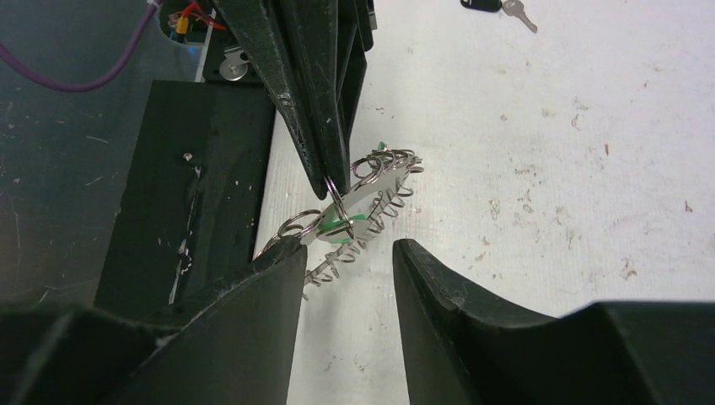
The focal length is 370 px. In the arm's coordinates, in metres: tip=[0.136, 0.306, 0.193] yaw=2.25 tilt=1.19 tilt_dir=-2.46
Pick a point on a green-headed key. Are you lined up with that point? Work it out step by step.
Green-headed key: pixel (341, 223)
Spot straight below the gripper: (351, 289)
Error right in the image ≈ -0.003 m
Error up in the image ≈ 0.015 m
Image right, in the arm's axes = (cos(yaw), sin(yaw)) = (cos(2.25), sin(2.25)) = (-0.628, 0.778)
Image up, in the arm's axes = (-sin(yaw), cos(yaw)) = (-0.778, -0.628)
Move = error right × image right + error up × image up = -0.003 × (-0.628, 0.778) + 0.015 × (-0.778, -0.628) = (-0.010, -0.012) m
New position = tip + move = (0.136, 0.306) + (-0.010, -0.012) = (0.126, 0.294) m
Length of the move = √((-0.010)² + (-0.012)²) = 0.016 m
Lined up (within 0.02 m)? 0.016 < 0.02, so yes
